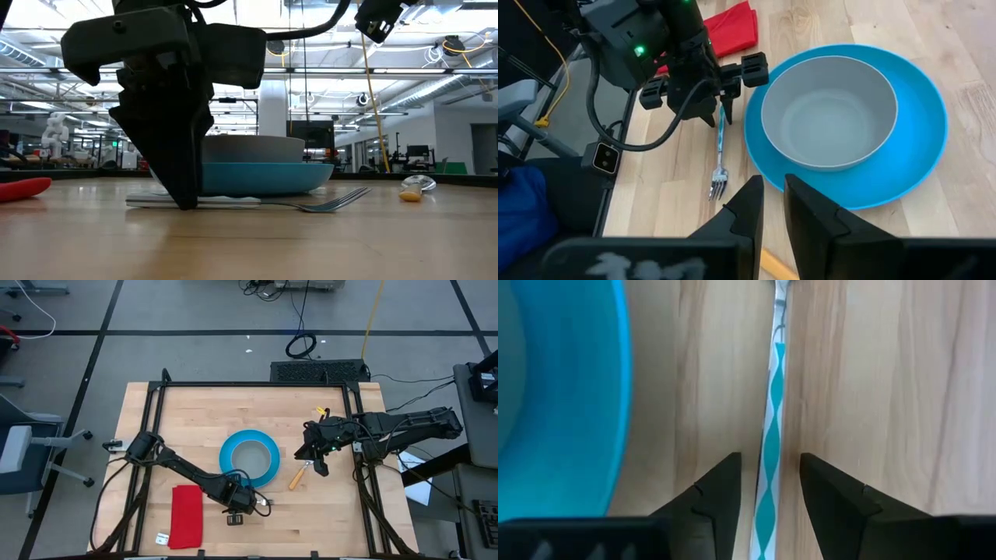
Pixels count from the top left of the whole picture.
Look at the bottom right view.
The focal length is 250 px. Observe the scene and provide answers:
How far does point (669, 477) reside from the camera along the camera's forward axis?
0.344ft

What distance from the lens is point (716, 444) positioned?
4.08 inches

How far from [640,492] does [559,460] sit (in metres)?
0.032

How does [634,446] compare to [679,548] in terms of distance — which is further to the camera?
[634,446]

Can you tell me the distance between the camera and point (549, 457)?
0.091m

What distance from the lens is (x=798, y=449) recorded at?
0.105 metres

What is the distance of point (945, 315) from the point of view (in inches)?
3.96

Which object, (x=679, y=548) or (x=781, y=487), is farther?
(x=781, y=487)

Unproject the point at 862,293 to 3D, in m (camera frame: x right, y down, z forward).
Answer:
(0.045, -0.051, 0.099)

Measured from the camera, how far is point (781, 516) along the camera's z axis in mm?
107

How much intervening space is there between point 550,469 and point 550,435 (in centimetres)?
1.2

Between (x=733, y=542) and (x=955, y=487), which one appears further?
(x=955, y=487)

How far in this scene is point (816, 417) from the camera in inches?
4.08

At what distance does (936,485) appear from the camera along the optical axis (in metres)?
0.108

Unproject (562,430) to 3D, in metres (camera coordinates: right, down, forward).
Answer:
(-0.066, 0.003, 0.088)

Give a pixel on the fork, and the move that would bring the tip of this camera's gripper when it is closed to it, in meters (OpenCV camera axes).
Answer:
(772,436), offset (-0.001, -0.014, -0.006)

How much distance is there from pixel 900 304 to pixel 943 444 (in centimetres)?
6.1

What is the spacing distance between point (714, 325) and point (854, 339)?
0.056 metres
